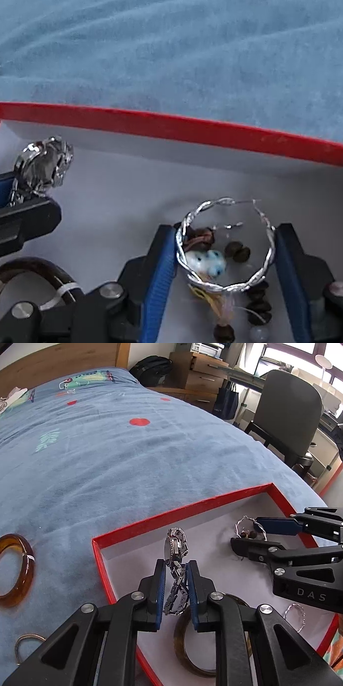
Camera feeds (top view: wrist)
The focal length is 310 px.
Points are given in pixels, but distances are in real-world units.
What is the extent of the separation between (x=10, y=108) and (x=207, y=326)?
0.14 meters

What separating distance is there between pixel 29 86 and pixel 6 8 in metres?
0.15

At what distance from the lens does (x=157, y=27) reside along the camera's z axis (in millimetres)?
188

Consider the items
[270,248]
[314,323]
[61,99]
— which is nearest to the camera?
[314,323]

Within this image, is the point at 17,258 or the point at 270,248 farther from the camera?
the point at 17,258

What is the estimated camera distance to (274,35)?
16.4cm

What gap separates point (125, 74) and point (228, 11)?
0.08m

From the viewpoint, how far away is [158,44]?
0.591 ft

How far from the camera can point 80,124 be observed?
13.5 cm

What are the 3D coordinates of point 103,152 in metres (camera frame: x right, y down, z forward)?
(-0.034, -0.009, 0.152)

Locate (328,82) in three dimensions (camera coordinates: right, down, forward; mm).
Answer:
(82, -47, 142)

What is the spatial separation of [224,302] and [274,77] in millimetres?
115

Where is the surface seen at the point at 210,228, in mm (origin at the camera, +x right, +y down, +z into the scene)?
(15, 23, 119)

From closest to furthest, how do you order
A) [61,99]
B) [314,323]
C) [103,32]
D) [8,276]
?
[314,323] < [8,276] < [61,99] < [103,32]

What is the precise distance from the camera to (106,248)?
0.444 feet

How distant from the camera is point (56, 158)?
132 mm

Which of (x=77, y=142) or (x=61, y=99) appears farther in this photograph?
(x=61, y=99)

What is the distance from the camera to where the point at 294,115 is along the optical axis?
0.14m

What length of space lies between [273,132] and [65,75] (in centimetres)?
14.2

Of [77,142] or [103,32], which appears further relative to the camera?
[103,32]

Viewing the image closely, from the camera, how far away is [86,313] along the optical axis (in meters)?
0.07

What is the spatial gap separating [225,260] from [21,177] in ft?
0.32

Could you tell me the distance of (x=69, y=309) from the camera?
81 mm
